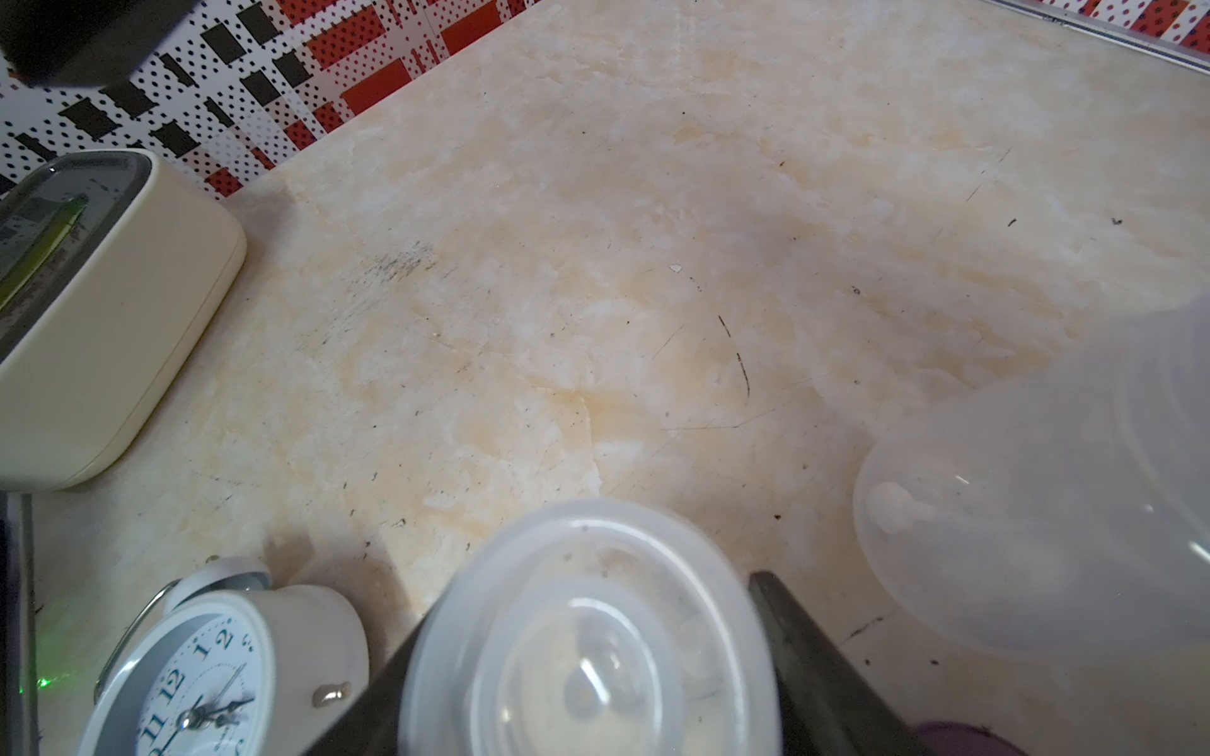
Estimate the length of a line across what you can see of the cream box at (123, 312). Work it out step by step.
Real size ~ 17.8 cm
Edges: (123, 149), (123, 452)
Apparent size = 452 - 149 = 303 px
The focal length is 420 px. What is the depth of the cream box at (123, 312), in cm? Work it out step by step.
Distance = focal length * real size / apparent size = 420 * 17.8 / 303 = 24.7 cm
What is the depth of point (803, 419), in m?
0.209
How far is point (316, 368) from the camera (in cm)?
26.5
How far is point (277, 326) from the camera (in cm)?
28.5
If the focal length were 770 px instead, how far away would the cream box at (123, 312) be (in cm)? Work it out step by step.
Distance = focal length * real size / apparent size = 770 * 17.8 / 303 = 45.2 cm
